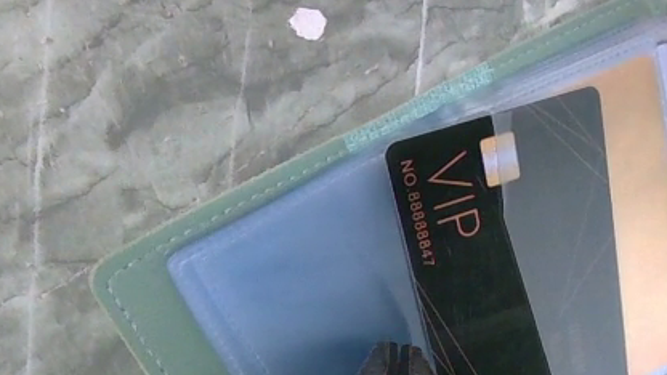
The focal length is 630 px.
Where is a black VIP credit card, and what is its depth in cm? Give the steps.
Location: (477, 311)
Edge pixels: (419, 299), (519, 274)
Span in the image = √((519 − 419)² + (299 − 274)²) = 103 px
True span ≈ 2.5 cm
Depth = focal length × true span / span in the image = 630 × 2.5 / 103 = 15.3 cm
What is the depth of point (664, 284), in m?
0.172
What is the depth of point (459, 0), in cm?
14.6
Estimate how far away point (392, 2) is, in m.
0.138
